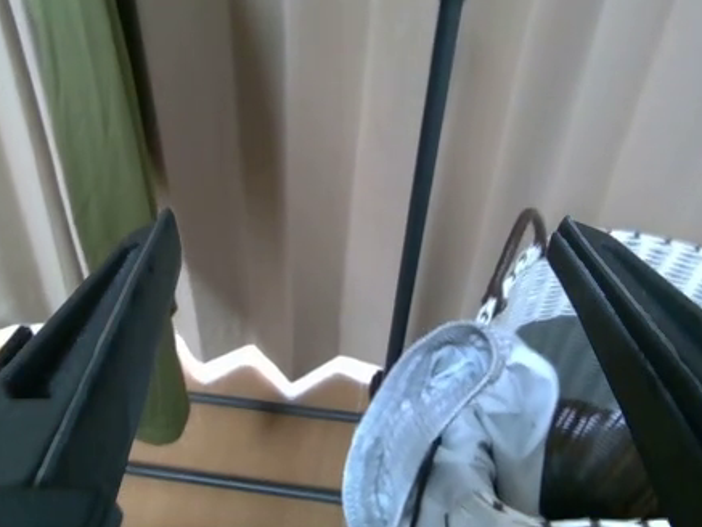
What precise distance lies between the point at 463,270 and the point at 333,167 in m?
0.282

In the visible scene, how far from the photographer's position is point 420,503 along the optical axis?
0.475m

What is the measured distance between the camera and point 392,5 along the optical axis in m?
0.652

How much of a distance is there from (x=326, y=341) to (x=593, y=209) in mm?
521

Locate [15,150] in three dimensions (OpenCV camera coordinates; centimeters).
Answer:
(-48.7, -16.4, 74.0)

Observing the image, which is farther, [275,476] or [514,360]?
[275,476]

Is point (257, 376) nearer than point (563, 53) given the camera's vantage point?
No

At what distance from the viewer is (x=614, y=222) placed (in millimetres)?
811

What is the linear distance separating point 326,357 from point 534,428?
61.1 cm

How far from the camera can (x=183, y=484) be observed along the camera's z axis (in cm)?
84.2

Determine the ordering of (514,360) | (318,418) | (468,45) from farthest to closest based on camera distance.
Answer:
(318,418), (468,45), (514,360)

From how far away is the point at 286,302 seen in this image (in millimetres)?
964

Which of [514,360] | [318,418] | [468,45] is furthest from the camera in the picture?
[318,418]

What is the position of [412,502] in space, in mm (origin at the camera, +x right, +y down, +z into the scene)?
(55, 216, 479)

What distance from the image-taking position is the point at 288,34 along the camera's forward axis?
0.679 meters

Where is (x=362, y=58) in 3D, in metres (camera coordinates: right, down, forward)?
(0.015, -0.270, 0.694)

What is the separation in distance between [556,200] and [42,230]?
813mm

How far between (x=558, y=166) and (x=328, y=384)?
565 mm

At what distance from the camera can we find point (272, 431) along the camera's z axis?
930 millimetres

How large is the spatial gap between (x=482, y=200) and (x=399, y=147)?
152 millimetres

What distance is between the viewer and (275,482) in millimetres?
856

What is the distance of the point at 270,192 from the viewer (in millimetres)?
823

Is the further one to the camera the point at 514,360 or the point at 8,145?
the point at 8,145
